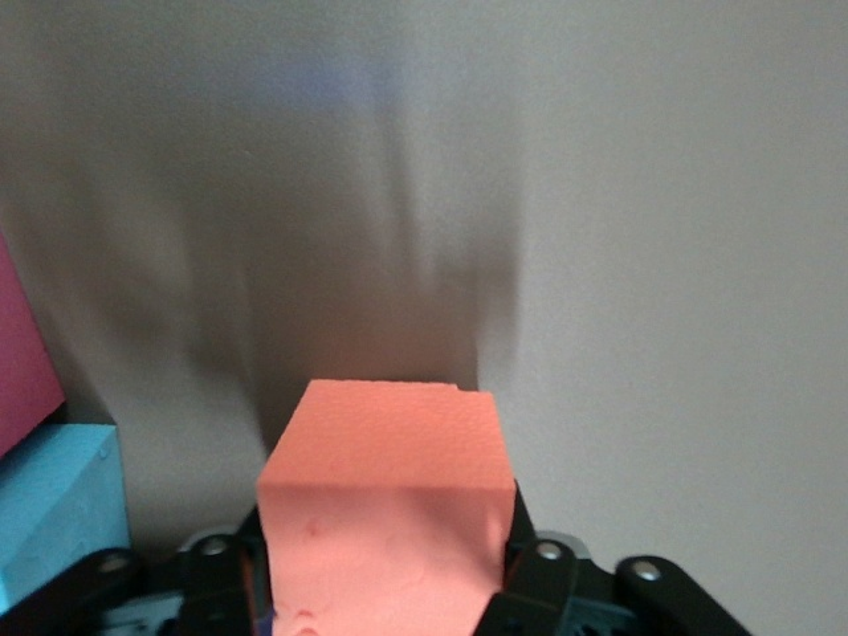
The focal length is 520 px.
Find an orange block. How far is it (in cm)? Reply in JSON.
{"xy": [387, 486], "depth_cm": 11.3}
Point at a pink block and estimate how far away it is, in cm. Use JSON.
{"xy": [31, 391], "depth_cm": 14.6}
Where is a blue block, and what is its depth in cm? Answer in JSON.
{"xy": [62, 510], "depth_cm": 13.5}
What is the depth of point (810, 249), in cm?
17.5
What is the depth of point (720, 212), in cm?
16.6
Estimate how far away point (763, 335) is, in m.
0.185
